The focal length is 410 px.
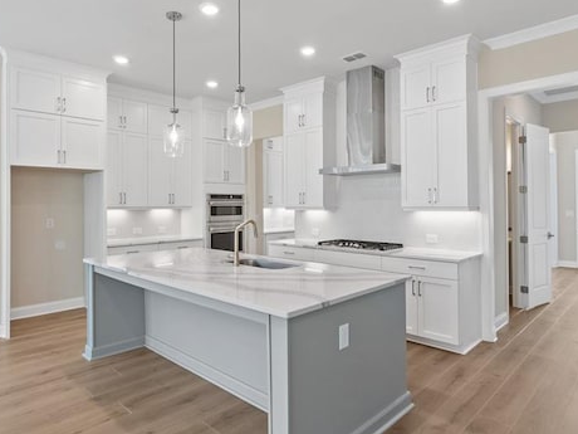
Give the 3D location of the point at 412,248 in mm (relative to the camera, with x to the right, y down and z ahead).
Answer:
(1354, 340, 4601)

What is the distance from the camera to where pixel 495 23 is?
357 centimetres

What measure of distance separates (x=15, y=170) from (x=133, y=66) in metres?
1.84

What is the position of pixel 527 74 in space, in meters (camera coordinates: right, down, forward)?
(2.16, -1.30, 3.80)

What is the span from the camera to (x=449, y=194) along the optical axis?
13.4ft

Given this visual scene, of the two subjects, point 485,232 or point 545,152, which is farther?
point 545,152

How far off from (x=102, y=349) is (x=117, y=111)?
10.5 ft

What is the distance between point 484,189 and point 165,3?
3367 millimetres

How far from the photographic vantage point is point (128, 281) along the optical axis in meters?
3.00

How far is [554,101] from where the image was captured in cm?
625

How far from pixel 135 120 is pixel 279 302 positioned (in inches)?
174

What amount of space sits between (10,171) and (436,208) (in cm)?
447

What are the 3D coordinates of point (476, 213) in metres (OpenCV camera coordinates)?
(1.87, -0.04, 4.20)

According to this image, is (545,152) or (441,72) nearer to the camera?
(441,72)

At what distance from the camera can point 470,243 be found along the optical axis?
4.27 m

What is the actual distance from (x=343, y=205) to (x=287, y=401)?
359cm

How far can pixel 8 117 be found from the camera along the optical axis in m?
3.96

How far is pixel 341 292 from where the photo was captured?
2.23 metres

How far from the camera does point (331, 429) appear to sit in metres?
2.20

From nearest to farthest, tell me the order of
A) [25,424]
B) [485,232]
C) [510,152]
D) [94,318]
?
[25,424]
[94,318]
[485,232]
[510,152]

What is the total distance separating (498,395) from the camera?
9.90 ft

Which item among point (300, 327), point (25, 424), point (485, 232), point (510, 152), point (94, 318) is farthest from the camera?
point (510, 152)

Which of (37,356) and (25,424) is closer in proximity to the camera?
(25,424)
